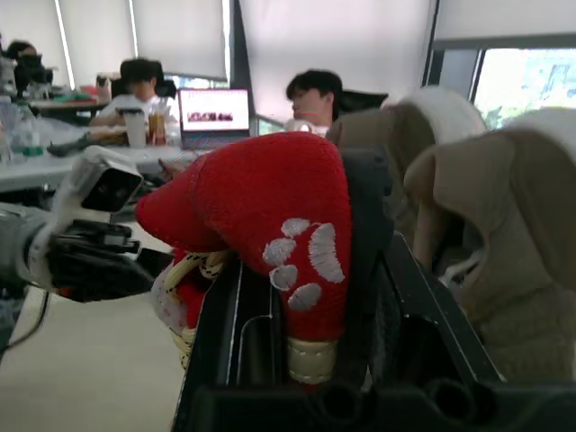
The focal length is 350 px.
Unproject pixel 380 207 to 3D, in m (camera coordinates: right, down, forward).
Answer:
(0.018, -0.002, 0.069)

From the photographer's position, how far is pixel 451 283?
8.12 inches

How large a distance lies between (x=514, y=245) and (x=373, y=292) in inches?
5.53

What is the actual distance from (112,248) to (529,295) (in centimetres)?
29.7

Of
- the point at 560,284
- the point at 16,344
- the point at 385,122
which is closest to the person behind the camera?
the point at 560,284

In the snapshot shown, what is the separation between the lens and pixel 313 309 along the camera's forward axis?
0.208 ft

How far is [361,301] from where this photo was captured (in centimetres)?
6.9

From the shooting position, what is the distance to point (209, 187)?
0.067 meters

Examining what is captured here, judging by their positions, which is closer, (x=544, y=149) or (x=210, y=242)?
(x=210, y=242)

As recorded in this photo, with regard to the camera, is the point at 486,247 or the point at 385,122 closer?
the point at 486,247

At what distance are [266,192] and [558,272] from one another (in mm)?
171

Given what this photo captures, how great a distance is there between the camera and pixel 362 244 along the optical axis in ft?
0.223

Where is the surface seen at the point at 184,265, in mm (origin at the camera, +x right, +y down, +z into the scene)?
(-28, 13, 93)

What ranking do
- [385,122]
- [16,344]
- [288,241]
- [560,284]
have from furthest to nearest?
[16,344], [385,122], [560,284], [288,241]

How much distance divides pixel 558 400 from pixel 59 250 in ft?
1.085

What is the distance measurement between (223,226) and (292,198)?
1.4 cm

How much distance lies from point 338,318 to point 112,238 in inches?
11.24

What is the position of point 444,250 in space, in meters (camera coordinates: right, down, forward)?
(0.095, 0.021, 0.215)

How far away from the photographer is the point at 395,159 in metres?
0.267

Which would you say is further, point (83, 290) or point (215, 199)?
point (83, 290)

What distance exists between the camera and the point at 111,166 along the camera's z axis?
11.29 inches

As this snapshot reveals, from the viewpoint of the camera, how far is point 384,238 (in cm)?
6.9

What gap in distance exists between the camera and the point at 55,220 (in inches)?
11.68
